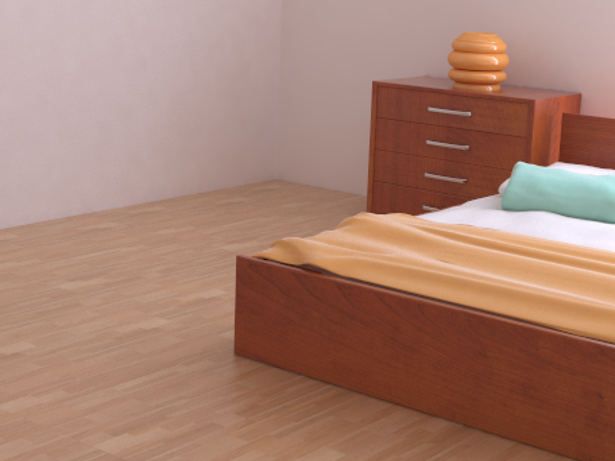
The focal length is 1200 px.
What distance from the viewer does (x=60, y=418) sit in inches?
118

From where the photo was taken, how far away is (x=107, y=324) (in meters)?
3.74

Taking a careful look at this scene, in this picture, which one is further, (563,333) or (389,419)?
(389,419)

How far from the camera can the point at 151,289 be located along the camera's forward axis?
4.14 meters

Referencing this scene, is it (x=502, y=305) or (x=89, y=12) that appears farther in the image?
(x=89, y=12)

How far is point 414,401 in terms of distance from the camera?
311cm

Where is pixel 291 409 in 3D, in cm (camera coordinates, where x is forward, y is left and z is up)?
(310, 4, -46)

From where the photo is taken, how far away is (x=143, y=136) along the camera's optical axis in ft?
17.9

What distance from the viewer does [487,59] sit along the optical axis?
197 inches

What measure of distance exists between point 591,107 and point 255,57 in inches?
69.4

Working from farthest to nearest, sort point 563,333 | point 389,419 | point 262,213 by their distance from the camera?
point 262,213, point 389,419, point 563,333

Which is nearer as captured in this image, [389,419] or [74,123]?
[389,419]

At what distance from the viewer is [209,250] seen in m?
4.71

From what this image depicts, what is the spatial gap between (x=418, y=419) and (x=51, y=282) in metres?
1.65

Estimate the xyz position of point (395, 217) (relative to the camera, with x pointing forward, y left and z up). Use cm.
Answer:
(384, -28, 4)

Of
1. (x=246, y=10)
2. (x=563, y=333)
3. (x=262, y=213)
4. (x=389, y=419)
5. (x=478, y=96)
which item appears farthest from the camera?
(x=246, y=10)

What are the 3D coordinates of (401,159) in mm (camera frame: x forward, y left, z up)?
(5237, -412, 311)

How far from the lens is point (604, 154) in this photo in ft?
15.7

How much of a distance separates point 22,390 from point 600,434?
1481 mm

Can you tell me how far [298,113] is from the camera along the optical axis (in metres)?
6.09

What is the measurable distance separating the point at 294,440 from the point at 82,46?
271 centimetres

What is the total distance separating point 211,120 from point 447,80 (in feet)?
3.85

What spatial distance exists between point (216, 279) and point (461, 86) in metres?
1.49
